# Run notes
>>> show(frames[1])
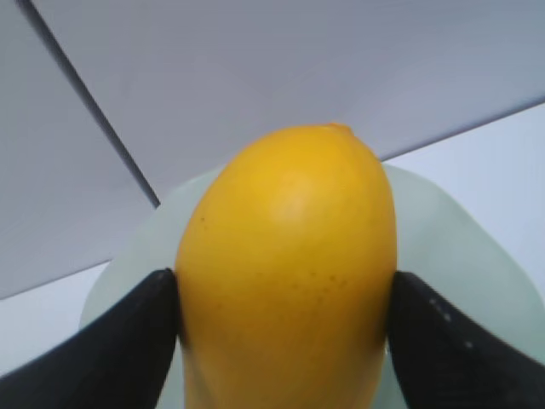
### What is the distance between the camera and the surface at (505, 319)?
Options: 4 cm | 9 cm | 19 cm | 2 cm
19 cm

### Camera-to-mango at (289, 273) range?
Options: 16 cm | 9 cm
9 cm

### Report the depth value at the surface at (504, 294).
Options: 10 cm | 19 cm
19 cm

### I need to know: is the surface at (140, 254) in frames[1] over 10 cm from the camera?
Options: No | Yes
Yes

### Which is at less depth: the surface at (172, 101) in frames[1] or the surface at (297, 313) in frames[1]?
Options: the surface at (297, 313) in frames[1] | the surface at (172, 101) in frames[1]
the surface at (297, 313) in frames[1]

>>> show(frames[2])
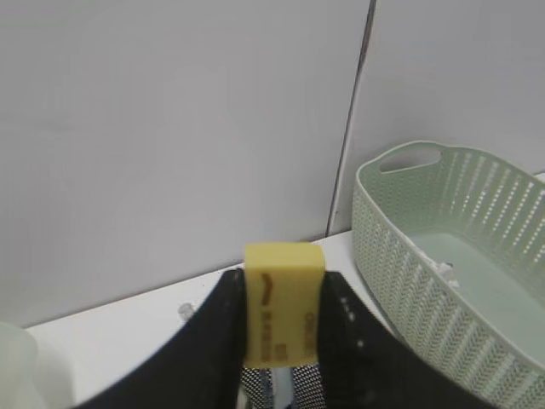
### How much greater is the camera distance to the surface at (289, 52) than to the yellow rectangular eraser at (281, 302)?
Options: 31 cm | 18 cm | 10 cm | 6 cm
18 cm

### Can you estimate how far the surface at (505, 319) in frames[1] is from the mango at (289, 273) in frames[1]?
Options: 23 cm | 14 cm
14 cm

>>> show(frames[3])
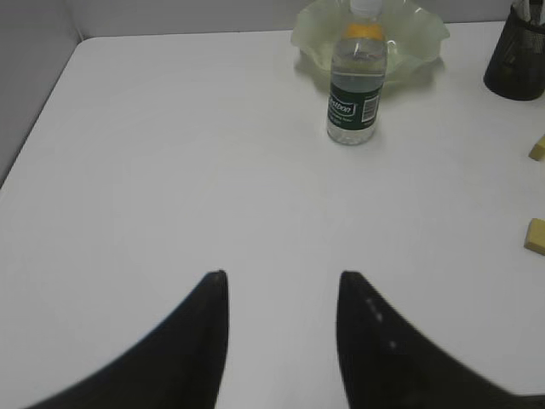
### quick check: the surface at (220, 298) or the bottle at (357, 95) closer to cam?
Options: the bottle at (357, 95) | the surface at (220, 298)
the surface at (220, 298)

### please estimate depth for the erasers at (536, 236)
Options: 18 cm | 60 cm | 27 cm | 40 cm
40 cm

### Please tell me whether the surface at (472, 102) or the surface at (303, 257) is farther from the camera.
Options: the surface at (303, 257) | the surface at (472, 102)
the surface at (472, 102)

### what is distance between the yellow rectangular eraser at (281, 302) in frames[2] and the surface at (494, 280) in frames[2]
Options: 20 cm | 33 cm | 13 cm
33 cm

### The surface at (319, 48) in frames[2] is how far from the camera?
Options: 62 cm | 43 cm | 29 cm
29 cm

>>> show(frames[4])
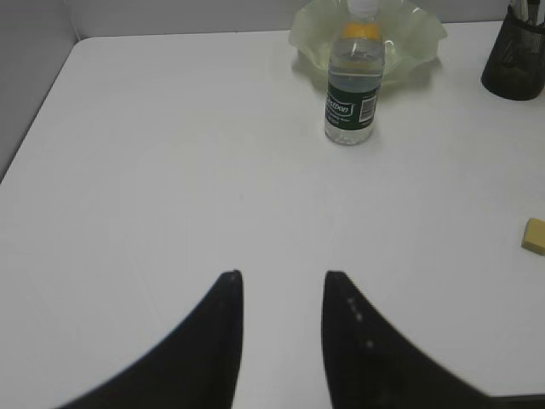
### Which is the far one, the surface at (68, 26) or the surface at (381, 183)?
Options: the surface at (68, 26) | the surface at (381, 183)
the surface at (68, 26)

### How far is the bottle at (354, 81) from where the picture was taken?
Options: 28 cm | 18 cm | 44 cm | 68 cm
44 cm

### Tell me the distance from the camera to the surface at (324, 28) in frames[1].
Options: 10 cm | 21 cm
21 cm

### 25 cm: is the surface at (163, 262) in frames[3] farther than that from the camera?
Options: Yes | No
Yes

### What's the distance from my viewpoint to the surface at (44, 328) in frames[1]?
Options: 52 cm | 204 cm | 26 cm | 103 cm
26 cm

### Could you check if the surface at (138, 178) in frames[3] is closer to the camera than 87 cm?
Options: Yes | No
Yes

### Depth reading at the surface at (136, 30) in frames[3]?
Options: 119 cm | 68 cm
68 cm

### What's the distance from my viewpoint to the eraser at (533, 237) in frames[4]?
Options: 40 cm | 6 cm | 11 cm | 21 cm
40 cm

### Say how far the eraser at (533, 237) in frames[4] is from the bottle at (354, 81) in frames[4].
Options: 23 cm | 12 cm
23 cm

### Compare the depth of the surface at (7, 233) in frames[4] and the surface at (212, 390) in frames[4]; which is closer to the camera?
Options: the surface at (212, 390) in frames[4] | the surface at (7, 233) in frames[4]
the surface at (212, 390) in frames[4]

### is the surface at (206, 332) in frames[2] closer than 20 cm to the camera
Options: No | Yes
Yes

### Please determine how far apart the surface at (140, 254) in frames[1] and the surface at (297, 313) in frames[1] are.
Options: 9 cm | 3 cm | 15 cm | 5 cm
15 cm

